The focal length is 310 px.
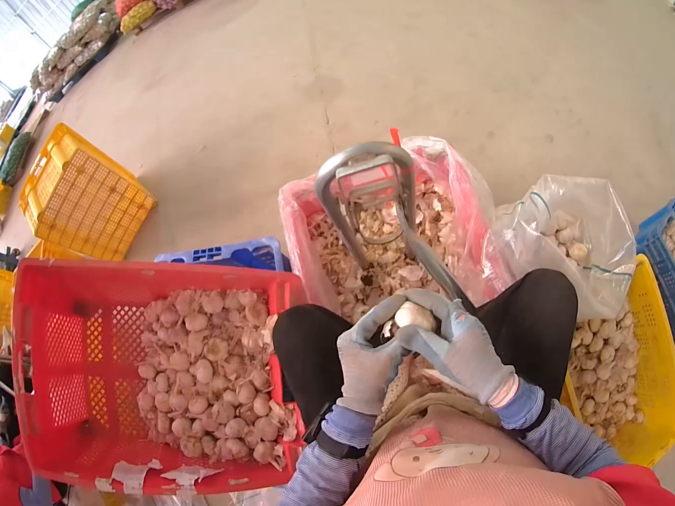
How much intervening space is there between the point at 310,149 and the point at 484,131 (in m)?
0.647

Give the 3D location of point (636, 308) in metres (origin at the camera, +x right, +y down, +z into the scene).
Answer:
(0.806, 0.138, 0.532)

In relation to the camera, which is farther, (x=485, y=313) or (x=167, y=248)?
(x=167, y=248)

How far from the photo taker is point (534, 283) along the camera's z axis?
0.405 m

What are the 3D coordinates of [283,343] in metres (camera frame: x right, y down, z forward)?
(-0.088, 0.143, 0.478)

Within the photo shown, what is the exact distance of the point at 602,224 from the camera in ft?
1.682

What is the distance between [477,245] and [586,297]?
0.824ft

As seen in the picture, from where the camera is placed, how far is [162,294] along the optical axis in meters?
0.654

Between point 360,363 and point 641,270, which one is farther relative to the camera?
point 641,270

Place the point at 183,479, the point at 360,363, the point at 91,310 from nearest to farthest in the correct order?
the point at 360,363, the point at 183,479, the point at 91,310

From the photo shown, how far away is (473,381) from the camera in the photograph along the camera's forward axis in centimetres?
29.9

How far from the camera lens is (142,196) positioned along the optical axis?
107.3cm

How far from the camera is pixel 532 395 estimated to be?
0.270m

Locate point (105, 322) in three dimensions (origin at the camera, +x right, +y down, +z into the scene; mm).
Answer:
(-598, 164, 611)

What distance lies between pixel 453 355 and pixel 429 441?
0.351ft

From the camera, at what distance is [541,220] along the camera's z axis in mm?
450

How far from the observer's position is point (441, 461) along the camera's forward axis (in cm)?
22.8

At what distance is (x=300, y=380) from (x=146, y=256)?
0.958 m

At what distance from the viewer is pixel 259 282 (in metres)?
0.604

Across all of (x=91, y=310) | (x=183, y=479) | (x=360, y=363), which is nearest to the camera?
(x=360, y=363)

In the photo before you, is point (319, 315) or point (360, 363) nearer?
point (360, 363)

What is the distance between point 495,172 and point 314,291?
753 mm

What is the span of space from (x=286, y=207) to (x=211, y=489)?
1.937 ft
